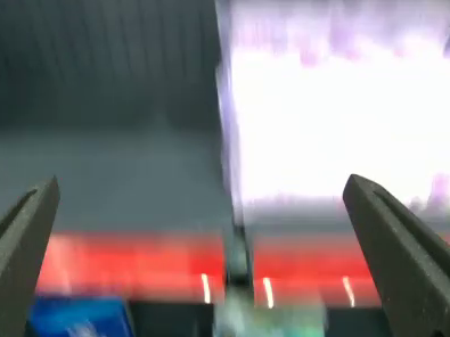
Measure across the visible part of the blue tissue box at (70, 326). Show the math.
Actual size ≈ 15.5 cm
Endpoints: (33, 326), (130, 326)
Apparent size = 130 - 33 = 97 px
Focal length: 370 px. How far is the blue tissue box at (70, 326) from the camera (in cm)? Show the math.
Distance = focal length * actual size / apparent size = 370 * 15.5 / 97 = 59.1 cm
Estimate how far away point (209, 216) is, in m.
0.322
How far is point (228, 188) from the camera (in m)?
0.343
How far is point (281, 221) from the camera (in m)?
0.305
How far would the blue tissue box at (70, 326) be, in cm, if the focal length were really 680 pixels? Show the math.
Distance = focal length * actual size / apparent size = 680 * 15.5 / 97 = 108.7 cm
